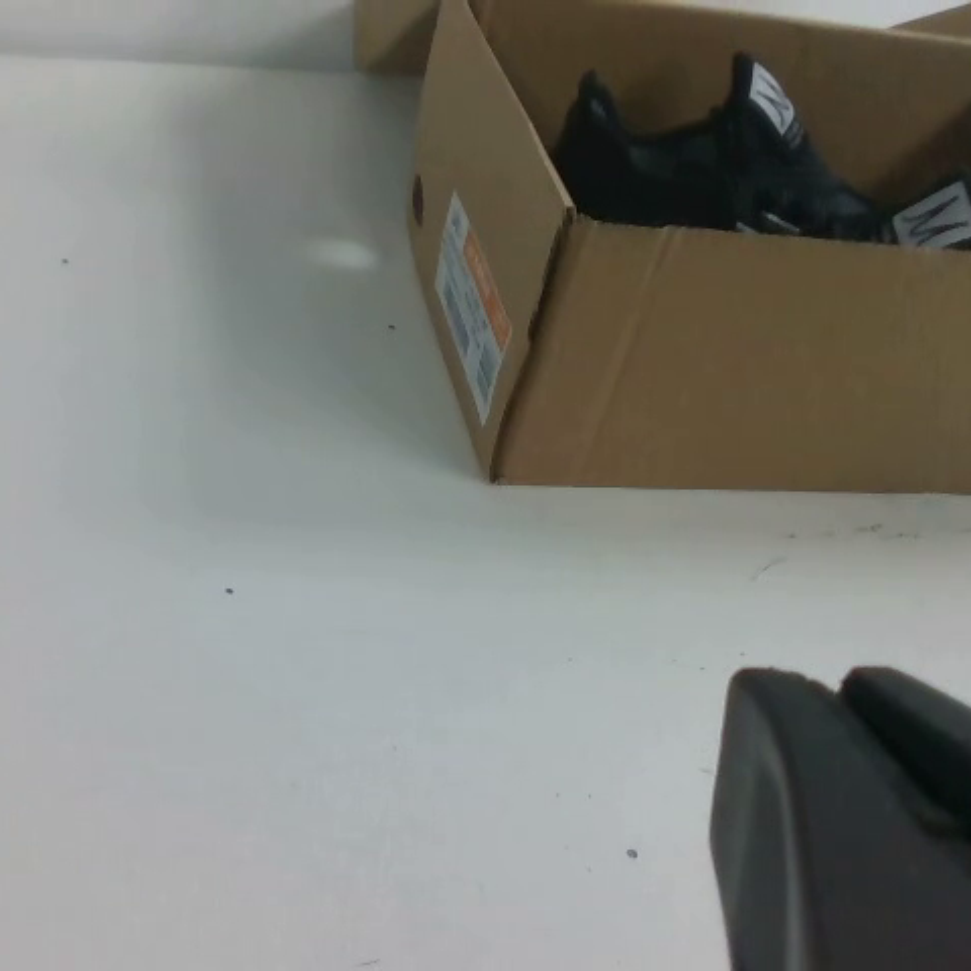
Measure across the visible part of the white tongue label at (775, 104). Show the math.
True size ≈ 2.8 cm
Edge pixels: (753, 78), (792, 125)
Apparent size = √((792 − 753)² + (125 − 78)²) = 61 px
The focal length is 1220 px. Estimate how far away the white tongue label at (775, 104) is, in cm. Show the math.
Distance = focal length × true size / apparent size = 1220 × 2.8 / 61 = 56.0 cm
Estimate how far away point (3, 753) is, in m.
0.374
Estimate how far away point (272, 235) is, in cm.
62.1
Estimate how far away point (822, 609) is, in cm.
48.4
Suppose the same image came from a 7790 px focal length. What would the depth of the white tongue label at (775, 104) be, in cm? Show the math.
Distance = focal length × true size / apparent size = 7790 × 2.8 / 61 = 357.6 cm
